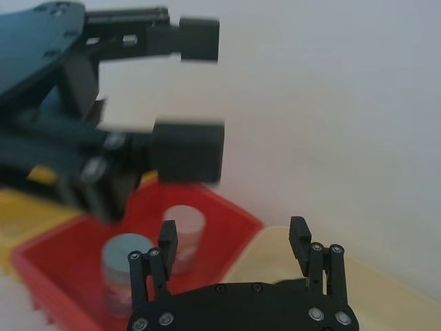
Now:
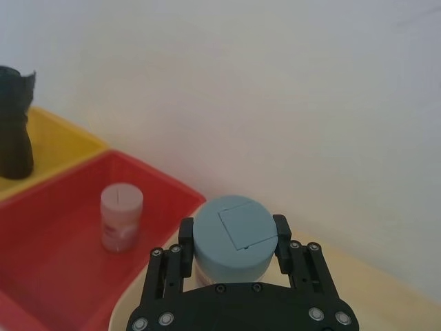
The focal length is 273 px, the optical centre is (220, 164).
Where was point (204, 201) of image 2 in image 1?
[263, 227]
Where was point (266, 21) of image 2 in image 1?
[333, 47]
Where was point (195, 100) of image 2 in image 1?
[254, 124]
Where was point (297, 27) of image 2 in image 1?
[367, 53]
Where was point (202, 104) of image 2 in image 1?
[261, 128]
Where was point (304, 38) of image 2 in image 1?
[374, 63]
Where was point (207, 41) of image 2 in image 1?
[270, 67]
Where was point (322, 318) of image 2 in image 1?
on the gripper
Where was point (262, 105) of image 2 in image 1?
[325, 130]
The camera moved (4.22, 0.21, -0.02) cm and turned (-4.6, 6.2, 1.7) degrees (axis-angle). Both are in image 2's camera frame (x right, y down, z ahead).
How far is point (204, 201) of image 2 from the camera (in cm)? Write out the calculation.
Match in image 1: (263, 227)
Lens distortion: small
Without the rotation = (263, 227) rotated by (4.6, -6.2, -1.7) degrees = (234, 203)
Shift in x = 234 - 204 = 30 px
Pixels from centre = 234 - 220 = 14 px
Depth = (focal length * move right - pixels from centre * move ahead) / shift = (273 * 4.22 - 14 * (-0.02)) / 30 = (1152.06 - (-0.28)) / 30 = 1152.34 / 30 = 38.4 cm
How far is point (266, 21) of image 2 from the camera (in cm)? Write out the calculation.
Match in image 1: (333, 47)
Lens distortion: small
Without the rotation = (333, 47) rotated by (4.6, -6.2, -1.7) degrees = (300, 22)
Shift in x = 300 - 266 = 34 px
Pixels from centre = 300 - 220 = 80 px
Depth = (focal length * move right - pixels from centre * move ahead) / shift = (273 * 4.22 - 80 * (-0.02)) / 34 = (1152.06 - (-1.6)) / 34 = 1153.66 / 34 = 33.9 cm
